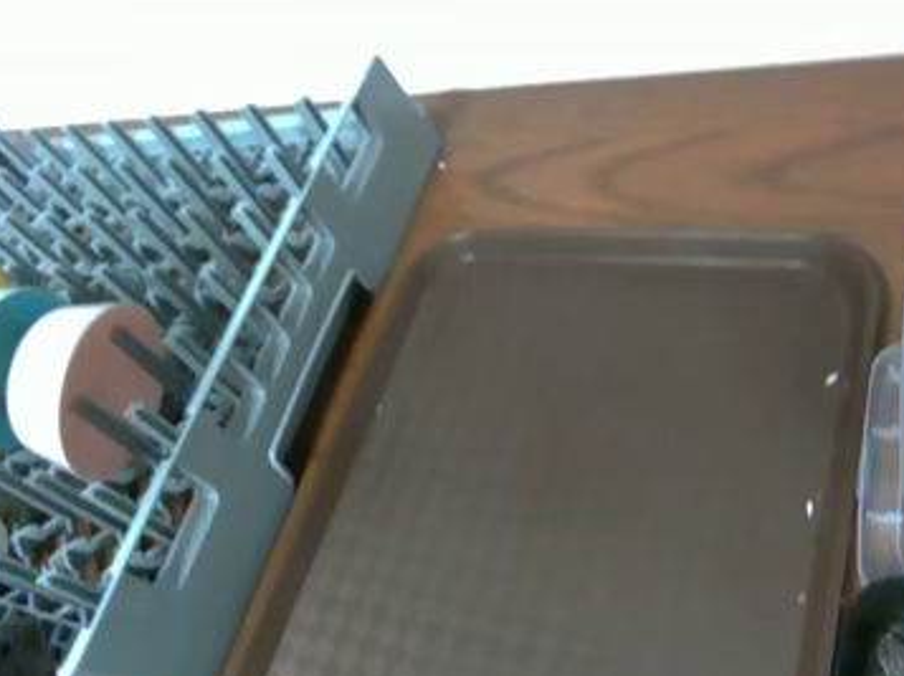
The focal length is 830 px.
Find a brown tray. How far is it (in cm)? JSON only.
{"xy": [533, 674], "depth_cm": 41.1}
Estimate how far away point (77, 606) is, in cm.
51.7
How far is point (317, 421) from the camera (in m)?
0.55
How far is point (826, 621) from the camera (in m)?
0.37
